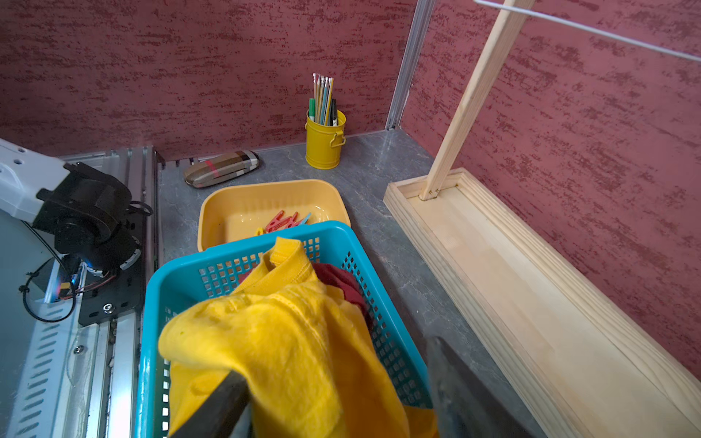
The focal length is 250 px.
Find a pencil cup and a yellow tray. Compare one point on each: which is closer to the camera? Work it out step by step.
Pencil cup: at (325, 139), depth: about 58.3 cm
Yellow tray: at (239, 208), depth: about 48.6 cm
Compare the depths: 48.6 < 58.3
Closer: yellow tray
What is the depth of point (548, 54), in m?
0.47
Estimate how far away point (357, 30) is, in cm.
64.2
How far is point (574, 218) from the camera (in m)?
0.49
